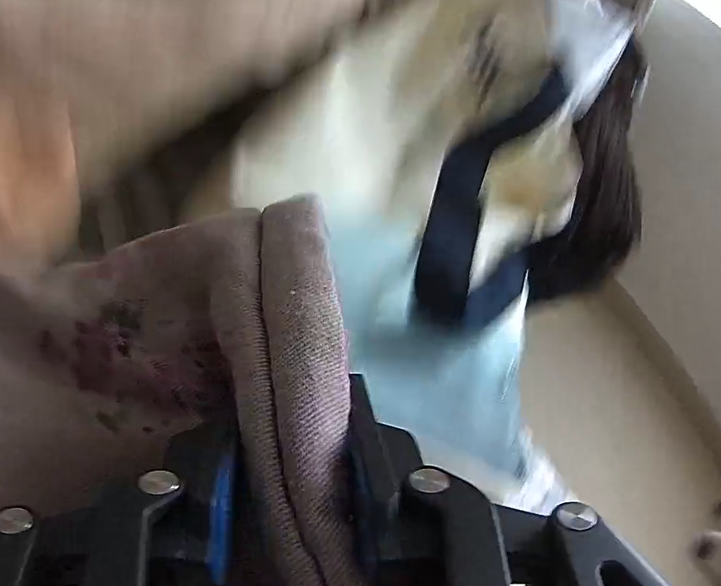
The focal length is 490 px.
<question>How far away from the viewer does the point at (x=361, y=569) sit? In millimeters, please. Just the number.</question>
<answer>76</answer>
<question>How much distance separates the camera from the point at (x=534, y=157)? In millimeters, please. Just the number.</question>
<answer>320</answer>
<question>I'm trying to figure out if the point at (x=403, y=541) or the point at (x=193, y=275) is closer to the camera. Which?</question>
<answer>point at (x=403, y=541)</answer>
